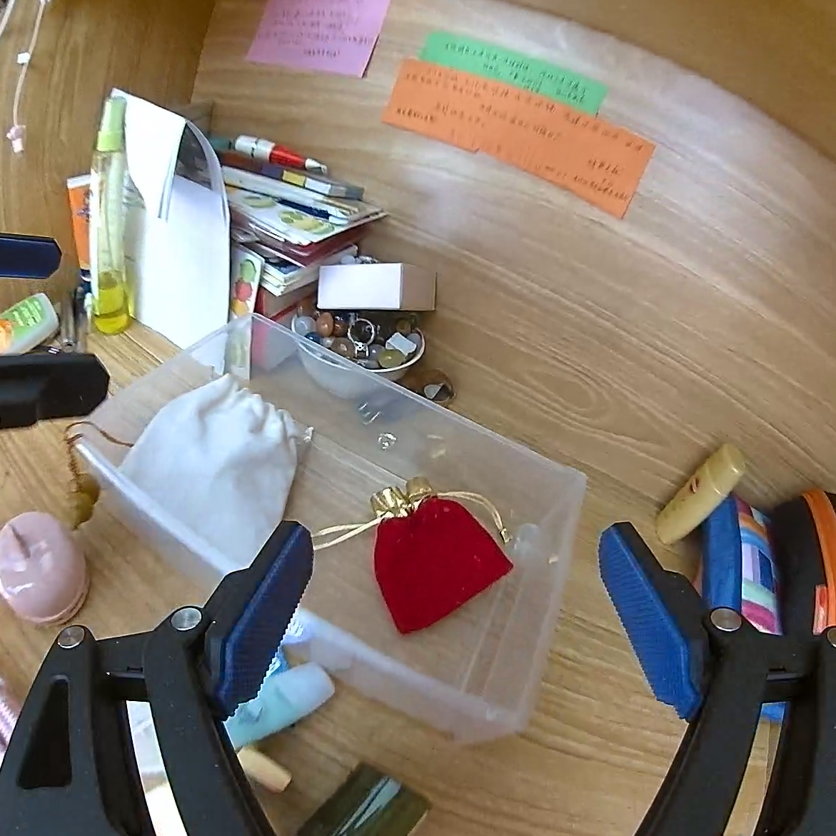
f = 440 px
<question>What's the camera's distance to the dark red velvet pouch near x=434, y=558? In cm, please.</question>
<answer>24.7cm.</answer>
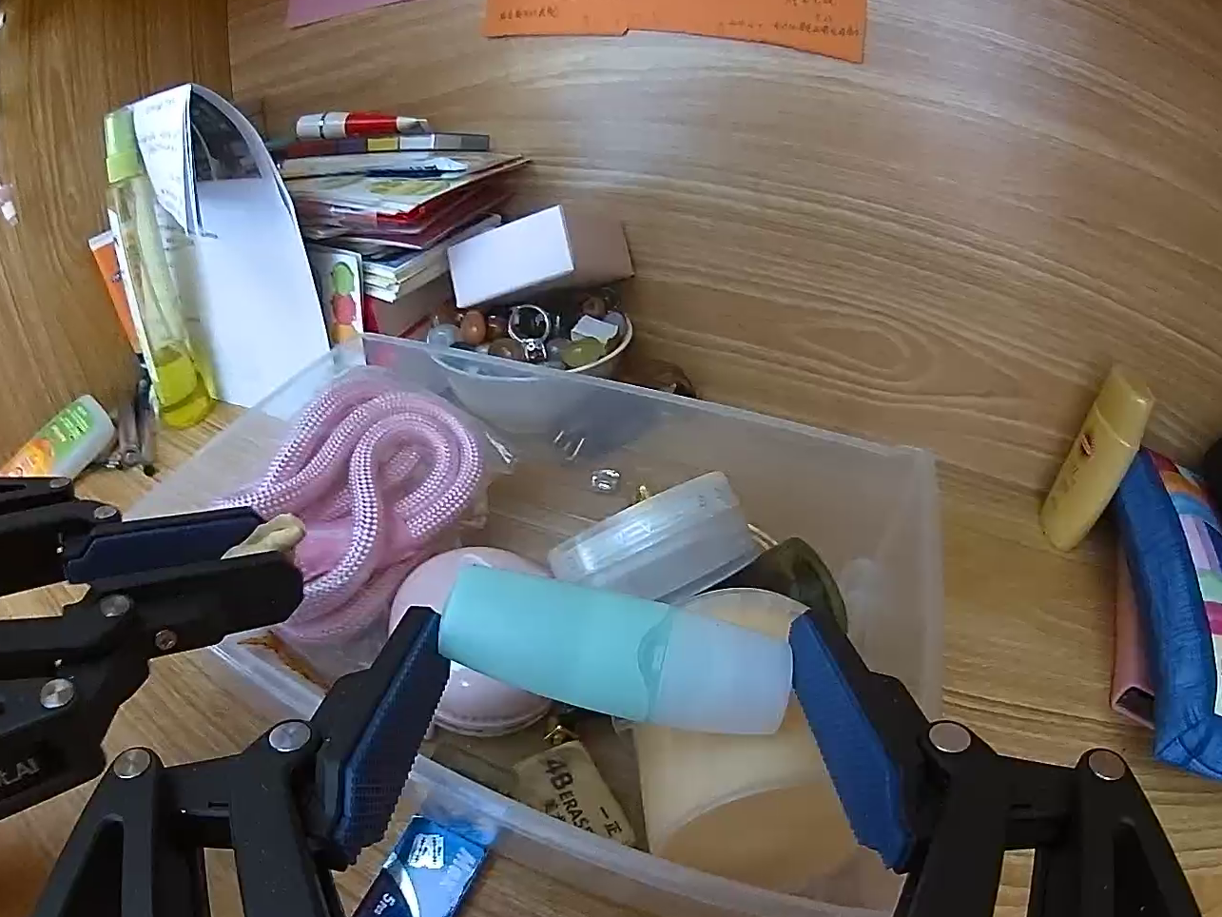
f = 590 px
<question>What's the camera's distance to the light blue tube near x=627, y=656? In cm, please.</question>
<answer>10.4cm.</answer>
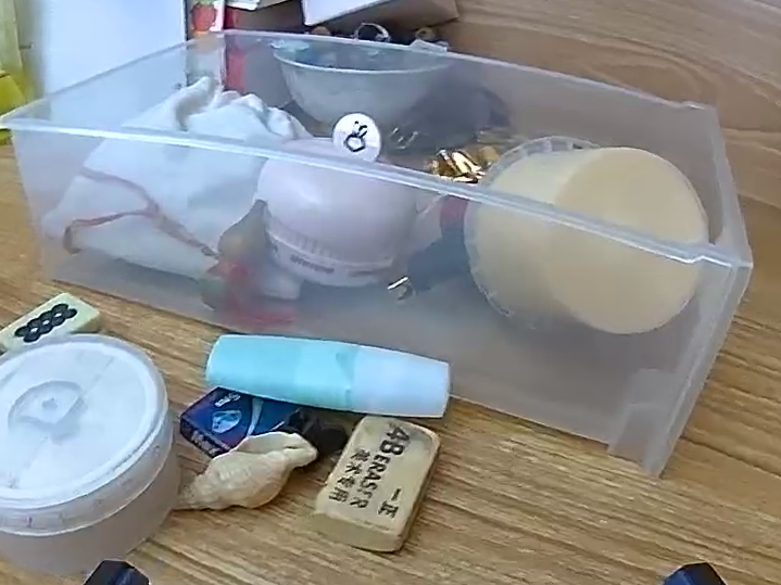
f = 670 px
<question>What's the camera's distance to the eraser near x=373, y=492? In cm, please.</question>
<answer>17.1cm.</answer>
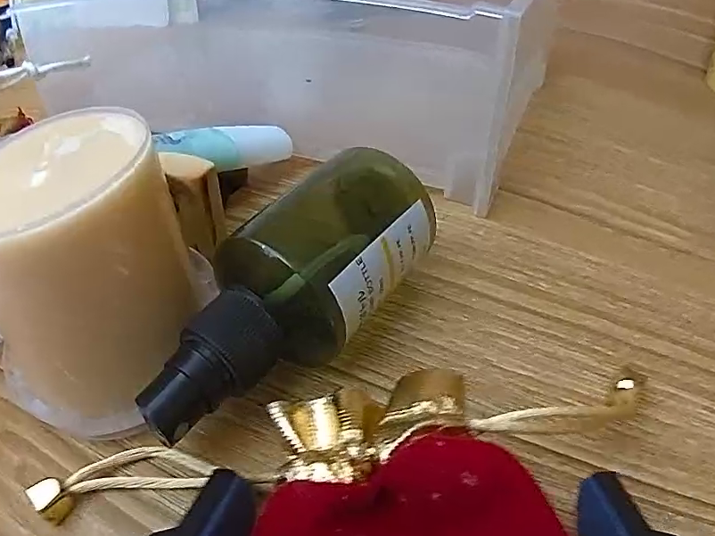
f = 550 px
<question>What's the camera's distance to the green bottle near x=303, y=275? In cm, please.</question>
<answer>12.3cm.</answer>
